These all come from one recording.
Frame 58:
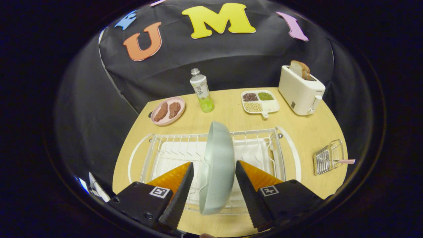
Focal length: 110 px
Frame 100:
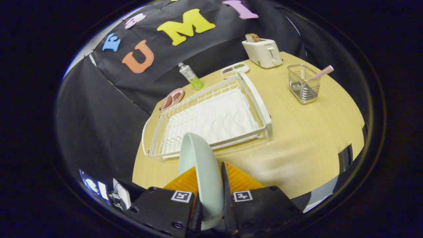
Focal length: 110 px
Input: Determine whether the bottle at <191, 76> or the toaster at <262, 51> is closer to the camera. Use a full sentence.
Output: Weighing the bottle at <191, 76> against the toaster at <262, 51> for camera distance, the nearer is the toaster.
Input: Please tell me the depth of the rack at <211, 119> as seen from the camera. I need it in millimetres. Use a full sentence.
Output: The rack at <211, 119> appears at a camera distance of 369 mm.
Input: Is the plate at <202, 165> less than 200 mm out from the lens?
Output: yep
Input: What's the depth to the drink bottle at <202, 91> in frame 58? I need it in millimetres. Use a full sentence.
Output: The z-distance from the camera to the drink bottle at <202, 91> in frame 58 is 397 mm.
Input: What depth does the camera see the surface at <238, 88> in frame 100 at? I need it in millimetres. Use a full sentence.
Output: The surface at <238, 88> in frame 100 appears at a camera distance of 419 mm.
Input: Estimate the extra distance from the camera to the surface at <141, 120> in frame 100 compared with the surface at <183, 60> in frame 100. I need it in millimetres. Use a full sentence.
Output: From the viewpoint, the surface at <141, 120> in frame 100 is farther than the surface at <183, 60> in frame 100 by approximately 212 mm.
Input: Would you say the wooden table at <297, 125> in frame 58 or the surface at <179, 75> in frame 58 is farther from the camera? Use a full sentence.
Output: From the camera's viewpoint, the farther of the wooden table at <297, 125> in frame 58 and the surface at <179, 75> in frame 58 is the surface at <179, 75> in frame 58.
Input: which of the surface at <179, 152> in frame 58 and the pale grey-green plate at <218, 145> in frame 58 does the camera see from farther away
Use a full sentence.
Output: For the surface at <179, 152> in frame 58 versus the pale grey-green plate at <218, 145> in frame 58, the deeper object is the surface at <179, 152> in frame 58.
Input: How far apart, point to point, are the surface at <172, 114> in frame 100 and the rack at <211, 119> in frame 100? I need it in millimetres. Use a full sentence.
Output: The segment joining the surface at <172, 114> in frame 100 and the rack at <211, 119> in frame 100 has a length of 272 mm.
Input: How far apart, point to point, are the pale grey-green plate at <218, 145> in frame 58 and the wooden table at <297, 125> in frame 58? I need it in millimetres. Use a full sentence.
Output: The vector from the pale grey-green plate at <218, 145> in frame 58 to the wooden table at <297, 125> in frame 58 has a length of 406 mm.
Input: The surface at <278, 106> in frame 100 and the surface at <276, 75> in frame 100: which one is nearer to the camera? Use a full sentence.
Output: Between the surface at <278, 106> in frame 100 and the surface at <276, 75> in frame 100, the one that comes first in depth is the surface at <278, 106> in frame 100.
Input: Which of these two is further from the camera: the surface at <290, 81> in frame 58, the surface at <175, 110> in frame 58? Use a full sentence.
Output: Between the surface at <290, 81> in frame 58 and the surface at <175, 110> in frame 58, the more distant from the lens is the surface at <175, 110> in frame 58.
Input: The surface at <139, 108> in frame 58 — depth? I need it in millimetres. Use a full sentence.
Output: From where the picture was taken, the surface at <139, 108> in frame 58 is about 757 mm away.
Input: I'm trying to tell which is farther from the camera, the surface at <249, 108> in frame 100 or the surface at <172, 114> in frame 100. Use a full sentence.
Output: Comparing the surface at <172, 114> in frame 100 and the surface at <249, 108> in frame 100, the more distant object is the surface at <172, 114> in frame 100.
